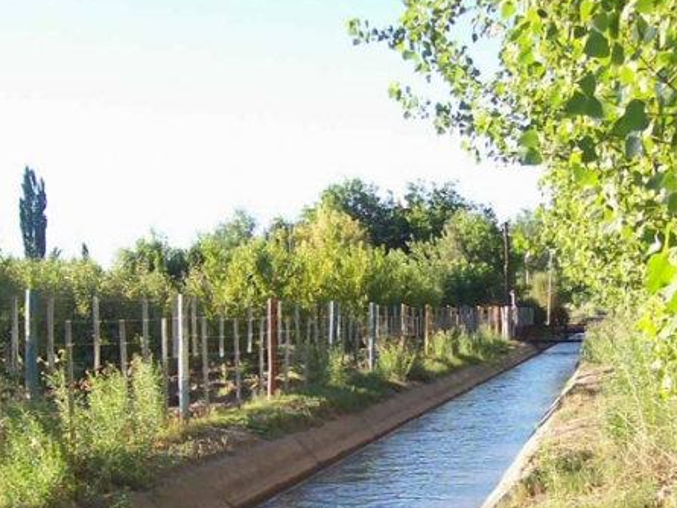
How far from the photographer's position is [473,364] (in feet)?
135

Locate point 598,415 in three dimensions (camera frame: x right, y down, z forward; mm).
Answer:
(3580, 2229, 14432)

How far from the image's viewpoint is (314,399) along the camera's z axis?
22399mm

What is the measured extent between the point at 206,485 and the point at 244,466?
1.58 metres

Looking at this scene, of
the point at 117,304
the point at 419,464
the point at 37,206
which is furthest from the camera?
the point at 37,206

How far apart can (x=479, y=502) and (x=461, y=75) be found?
7891 millimetres

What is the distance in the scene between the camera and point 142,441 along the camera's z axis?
47.1 ft

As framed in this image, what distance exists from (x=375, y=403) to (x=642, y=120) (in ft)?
74.8

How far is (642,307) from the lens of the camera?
7199 millimetres

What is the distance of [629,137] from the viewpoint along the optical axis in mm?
3296

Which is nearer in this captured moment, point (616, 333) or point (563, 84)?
point (563, 84)

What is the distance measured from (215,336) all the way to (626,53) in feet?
79.9

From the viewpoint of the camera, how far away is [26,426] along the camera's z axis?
12268 millimetres

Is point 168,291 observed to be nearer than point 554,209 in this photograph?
No

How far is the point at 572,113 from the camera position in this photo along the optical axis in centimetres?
332

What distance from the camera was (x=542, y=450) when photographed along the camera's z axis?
13.8 m

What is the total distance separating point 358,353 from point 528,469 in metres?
19.6

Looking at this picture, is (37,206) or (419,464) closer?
(419,464)

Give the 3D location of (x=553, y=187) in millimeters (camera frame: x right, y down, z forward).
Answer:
(2363, -727, 11648)

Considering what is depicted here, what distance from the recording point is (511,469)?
1528cm

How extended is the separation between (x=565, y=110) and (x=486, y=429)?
22.0 meters

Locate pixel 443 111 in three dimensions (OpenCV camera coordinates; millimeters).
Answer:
(1087, -1467, 10992)

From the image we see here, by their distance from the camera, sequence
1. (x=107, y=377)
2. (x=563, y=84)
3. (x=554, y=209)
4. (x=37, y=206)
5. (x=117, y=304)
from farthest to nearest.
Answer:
(x=37, y=206) > (x=117, y=304) > (x=107, y=377) > (x=554, y=209) > (x=563, y=84)
